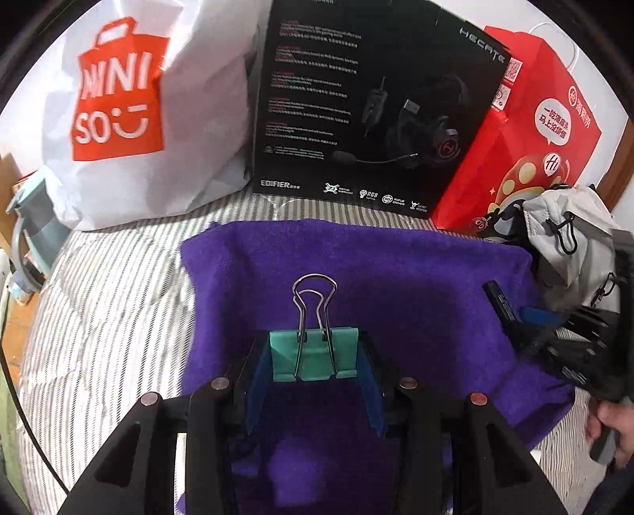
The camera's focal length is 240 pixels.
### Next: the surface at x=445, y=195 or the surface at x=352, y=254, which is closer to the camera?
the surface at x=352, y=254

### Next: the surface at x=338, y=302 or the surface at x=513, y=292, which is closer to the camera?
the surface at x=338, y=302

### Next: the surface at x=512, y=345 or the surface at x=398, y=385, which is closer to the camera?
the surface at x=398, y=385

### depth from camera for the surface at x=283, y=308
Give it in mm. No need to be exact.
167 millimetres

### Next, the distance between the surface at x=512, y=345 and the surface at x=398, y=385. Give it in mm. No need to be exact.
210 millimetres

